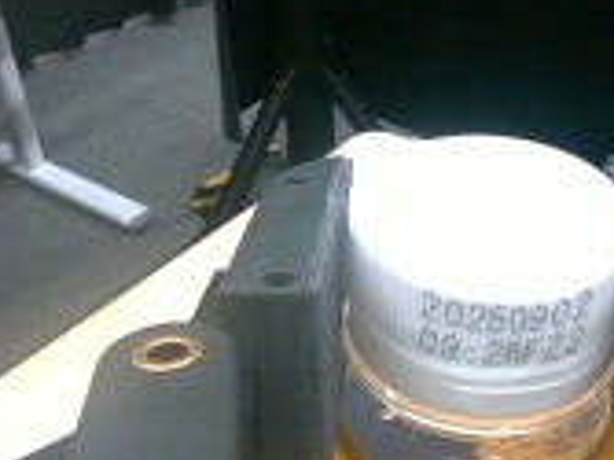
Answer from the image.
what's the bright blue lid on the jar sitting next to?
the lid is actually white, and it's next to a dark grey block-like part.
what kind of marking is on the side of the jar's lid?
two rows of dark printed characters
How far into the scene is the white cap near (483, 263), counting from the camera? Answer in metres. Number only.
0.09
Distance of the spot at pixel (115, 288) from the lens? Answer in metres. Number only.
1.64
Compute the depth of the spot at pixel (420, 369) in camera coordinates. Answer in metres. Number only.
0.09
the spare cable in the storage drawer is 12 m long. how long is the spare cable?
12 m
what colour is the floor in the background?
the floor is grey.
